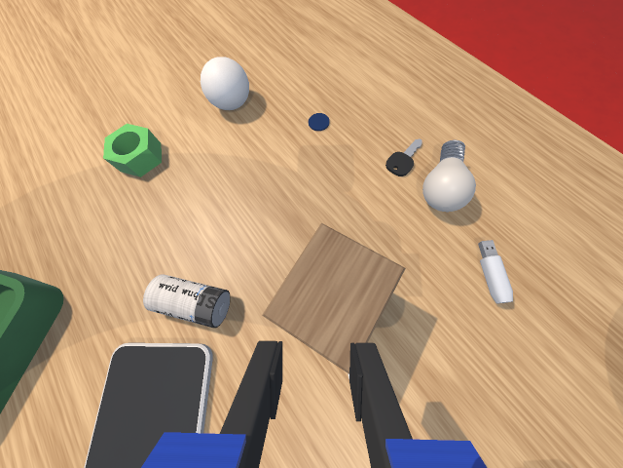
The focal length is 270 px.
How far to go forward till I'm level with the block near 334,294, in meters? 0.038 m
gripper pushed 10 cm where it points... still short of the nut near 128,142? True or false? True
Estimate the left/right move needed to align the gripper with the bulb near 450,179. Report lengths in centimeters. Right 9.0 cm
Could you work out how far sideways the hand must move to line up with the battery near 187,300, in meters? Left 0.084 m
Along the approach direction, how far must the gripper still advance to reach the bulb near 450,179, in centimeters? 9.7 cm
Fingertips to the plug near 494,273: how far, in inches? 5.8 in
